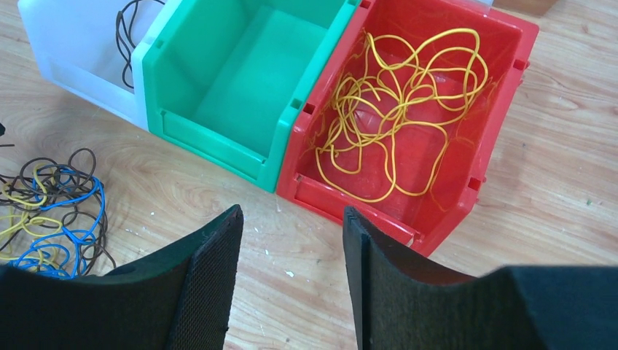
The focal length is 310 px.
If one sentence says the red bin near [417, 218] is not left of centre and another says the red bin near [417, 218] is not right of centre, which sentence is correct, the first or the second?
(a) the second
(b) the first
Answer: b
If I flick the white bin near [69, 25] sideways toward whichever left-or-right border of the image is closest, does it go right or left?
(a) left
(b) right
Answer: a
